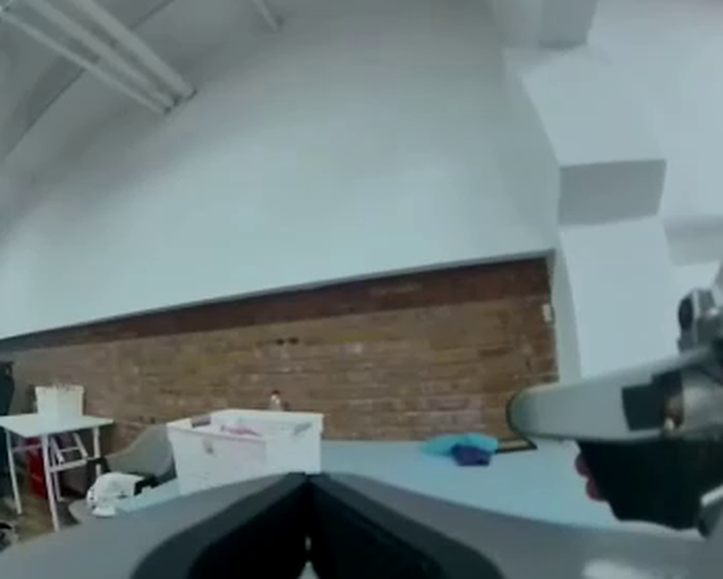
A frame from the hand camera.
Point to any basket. (243, 439)
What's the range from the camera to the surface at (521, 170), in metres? ~1.2 m
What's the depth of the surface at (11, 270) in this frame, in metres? ~2.1 m
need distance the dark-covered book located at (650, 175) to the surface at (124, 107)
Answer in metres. can't see any dark-covered book
